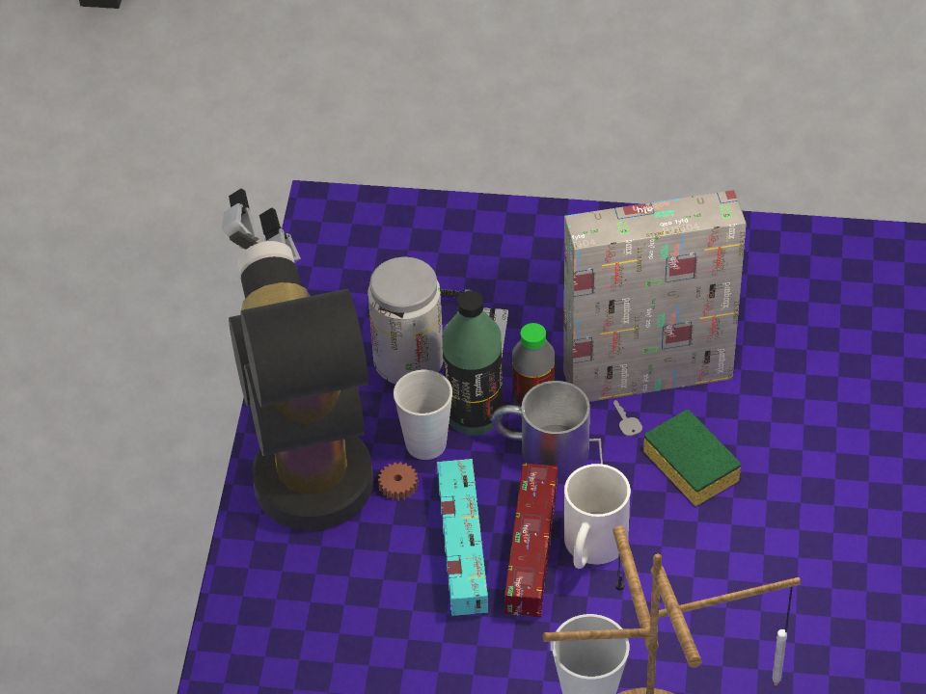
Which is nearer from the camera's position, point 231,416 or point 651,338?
point 651,338

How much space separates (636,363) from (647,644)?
51.2 centimetres

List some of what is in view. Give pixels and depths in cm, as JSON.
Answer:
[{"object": "pencil", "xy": [779, 656], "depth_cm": 266.9}, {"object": "mug", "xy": [551, 426], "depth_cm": 304.7}]

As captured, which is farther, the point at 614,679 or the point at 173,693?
the point at 173,693

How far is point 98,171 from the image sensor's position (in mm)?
4447

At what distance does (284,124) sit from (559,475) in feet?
5.461

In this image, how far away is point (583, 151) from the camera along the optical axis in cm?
444.6

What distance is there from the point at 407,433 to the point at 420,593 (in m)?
0.202

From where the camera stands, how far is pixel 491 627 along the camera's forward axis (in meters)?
2.866

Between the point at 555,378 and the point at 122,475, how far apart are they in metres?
1.130

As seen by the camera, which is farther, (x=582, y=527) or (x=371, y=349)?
(x=371, y=349)

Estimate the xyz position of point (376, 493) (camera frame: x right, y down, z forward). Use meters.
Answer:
(-0.102, 0.174, 2.993)

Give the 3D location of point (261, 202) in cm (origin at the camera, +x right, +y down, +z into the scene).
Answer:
(-34.9, -25.0, 438.7)

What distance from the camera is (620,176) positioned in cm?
440.5

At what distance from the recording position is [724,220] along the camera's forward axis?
288.1 centimetres

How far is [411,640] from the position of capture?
9.376 feet

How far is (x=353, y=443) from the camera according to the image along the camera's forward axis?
2.998 m

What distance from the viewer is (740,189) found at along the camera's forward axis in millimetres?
4378
